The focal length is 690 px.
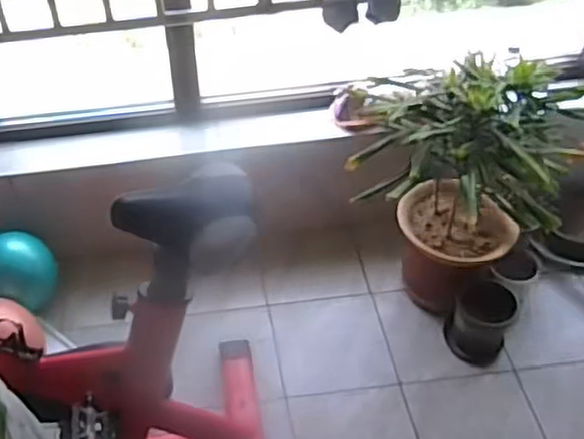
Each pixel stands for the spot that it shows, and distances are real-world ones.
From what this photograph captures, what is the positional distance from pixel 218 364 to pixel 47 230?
0.64m

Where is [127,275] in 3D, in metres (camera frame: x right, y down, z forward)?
(-0.501, 0.170, 2.074)

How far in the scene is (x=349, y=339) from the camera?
1.94 metres

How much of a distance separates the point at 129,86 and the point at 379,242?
0.94 metres

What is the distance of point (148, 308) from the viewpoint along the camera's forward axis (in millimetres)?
1278

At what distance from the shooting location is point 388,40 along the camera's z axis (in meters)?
1.78

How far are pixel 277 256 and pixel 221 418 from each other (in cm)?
57.6

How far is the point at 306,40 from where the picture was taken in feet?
5.99

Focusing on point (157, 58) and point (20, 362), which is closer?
point (20, 362)

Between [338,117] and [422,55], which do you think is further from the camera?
[338,117]

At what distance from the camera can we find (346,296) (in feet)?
6.68

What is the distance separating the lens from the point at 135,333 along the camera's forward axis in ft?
4.32

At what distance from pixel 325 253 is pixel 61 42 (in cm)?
104.6

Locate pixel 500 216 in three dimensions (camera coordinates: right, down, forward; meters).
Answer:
(0.517, -0.006, 1.810)

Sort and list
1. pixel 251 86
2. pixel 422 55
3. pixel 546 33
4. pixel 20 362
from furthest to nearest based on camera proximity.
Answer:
pixel 546 33 → pixel 251 86 → pixel 422 55 → pixel 20 362

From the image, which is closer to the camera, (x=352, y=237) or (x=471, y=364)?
(x=471, y=364)

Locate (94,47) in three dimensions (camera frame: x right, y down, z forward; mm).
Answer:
(-623, -544, 2144)

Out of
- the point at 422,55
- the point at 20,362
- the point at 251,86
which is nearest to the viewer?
the point at 20,362

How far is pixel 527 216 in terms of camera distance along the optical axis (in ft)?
5.74

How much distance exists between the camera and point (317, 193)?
2.06 m

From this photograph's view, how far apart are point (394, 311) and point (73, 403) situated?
3.296ft

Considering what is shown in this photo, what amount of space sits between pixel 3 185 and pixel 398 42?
1122 millimetres

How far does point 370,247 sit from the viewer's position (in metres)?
2.08
